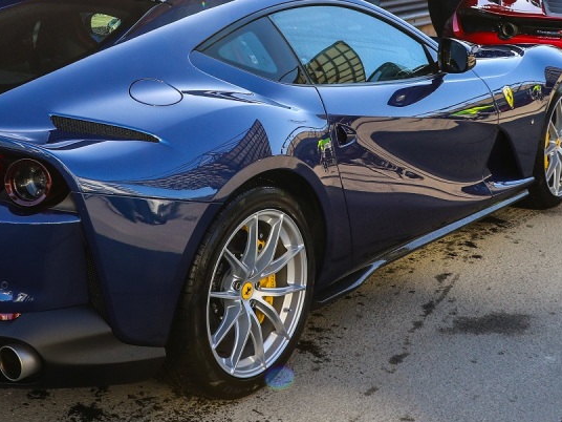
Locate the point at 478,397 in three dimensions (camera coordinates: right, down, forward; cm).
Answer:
(69, 65, 411)

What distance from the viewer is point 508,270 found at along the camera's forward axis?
558 cm

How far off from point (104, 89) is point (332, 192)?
1000 mm

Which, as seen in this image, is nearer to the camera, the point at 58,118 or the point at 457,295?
the point at 58,118

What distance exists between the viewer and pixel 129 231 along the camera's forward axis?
11.1ft

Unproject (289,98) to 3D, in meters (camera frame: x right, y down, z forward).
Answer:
(0.03, -0.40, 4.15)

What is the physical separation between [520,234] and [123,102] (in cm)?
313

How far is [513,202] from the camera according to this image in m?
5.89

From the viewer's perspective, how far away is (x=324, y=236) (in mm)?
4275

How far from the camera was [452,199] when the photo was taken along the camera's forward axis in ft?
16.8

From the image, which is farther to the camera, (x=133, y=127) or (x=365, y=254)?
(x=365, y=254)

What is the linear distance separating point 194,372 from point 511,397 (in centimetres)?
116

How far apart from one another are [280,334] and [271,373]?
0.60 feet

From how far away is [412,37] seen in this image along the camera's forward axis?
524 centimetres

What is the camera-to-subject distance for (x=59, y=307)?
334cm

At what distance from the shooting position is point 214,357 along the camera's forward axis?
12.3 feet

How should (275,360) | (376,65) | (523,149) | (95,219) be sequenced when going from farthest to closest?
(523,149)
(376,65)
(275,360)
(95,219)

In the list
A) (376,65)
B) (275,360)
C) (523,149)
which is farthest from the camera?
(523,149)

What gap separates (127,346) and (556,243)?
3192 millimetres

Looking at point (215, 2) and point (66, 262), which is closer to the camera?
point (66, 262)

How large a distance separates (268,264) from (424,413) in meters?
0.73

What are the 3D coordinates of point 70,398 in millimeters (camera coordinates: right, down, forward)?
(-730, 649, 4015)

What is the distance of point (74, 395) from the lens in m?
4.04
